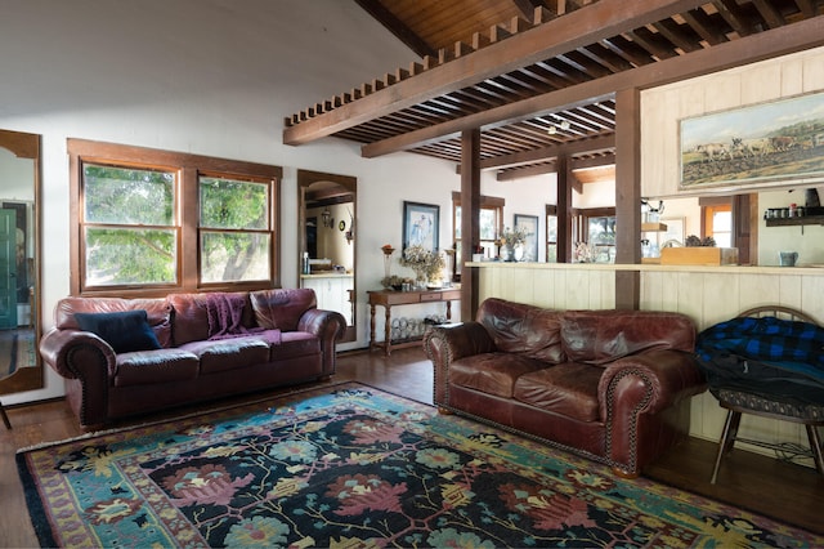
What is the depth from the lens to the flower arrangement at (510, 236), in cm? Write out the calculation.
Edge pixels: (498, 237), (526, 237)
Actual span parallel to the image plane ≈ 33.2 cm
Span in pixels = 526 - 498 = 28 px
Focal length ≈ 490 px
Depth = focal length · actual span / span in pixels = 490 · 33.2 / 28 = 581.0 cm
